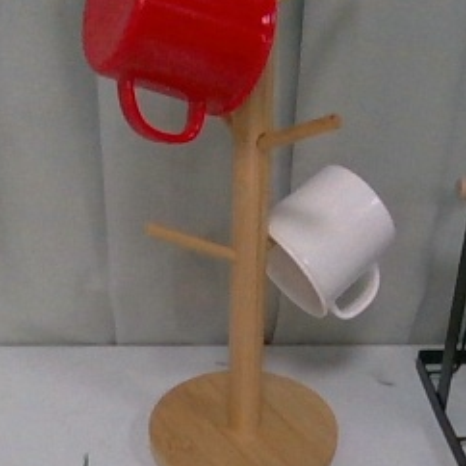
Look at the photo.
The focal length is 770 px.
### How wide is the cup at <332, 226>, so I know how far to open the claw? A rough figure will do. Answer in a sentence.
I'd put it at 3 inches.

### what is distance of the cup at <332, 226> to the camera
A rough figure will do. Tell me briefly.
Somewhere near 18 inches.

